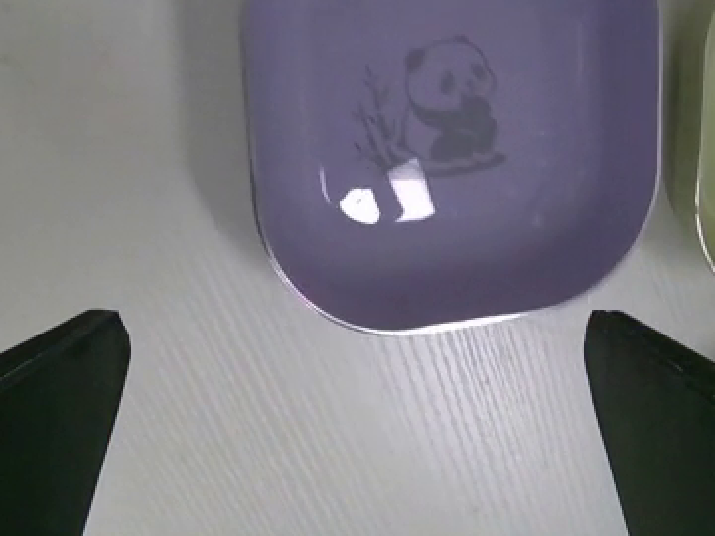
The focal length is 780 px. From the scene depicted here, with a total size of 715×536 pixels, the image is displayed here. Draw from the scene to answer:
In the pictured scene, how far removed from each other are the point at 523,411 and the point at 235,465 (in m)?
0.116

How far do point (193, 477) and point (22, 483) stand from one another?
174 mm

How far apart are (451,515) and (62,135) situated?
204 mm

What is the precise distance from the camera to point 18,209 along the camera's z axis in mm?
245

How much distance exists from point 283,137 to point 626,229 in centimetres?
12.5

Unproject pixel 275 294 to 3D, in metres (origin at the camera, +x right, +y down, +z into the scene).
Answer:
(-0.029, 0.009, 0.274)

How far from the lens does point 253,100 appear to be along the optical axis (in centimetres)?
25.0

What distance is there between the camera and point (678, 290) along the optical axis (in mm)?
324

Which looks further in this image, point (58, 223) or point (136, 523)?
point (136, 523)

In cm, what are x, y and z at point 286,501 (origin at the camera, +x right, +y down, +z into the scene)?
(-2.6, 8.6, 29.2)

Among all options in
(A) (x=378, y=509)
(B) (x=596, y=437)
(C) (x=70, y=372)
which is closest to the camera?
(C) (x=70, y=372)

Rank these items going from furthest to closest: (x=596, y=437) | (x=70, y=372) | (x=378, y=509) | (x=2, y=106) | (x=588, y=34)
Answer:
(x=596, y=437)
(x=378, y=509)
(x=588, y=34)
(x=2, y=106)
(x=70, y=372)

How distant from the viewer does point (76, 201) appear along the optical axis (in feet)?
0.818

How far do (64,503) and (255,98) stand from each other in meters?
0.156

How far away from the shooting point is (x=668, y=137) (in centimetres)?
30.3

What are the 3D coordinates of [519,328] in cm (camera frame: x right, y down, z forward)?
(6.4, 2.4, 30.5)

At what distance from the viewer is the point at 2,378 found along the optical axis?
109 millimetres

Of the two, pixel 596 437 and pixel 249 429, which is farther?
pixel 596 437

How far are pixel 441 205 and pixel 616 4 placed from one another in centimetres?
9.2

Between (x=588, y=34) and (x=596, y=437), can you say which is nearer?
(x=588, y=34)

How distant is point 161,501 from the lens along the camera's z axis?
278 mm

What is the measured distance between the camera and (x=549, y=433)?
0.319 metres

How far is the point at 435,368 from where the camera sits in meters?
0.298
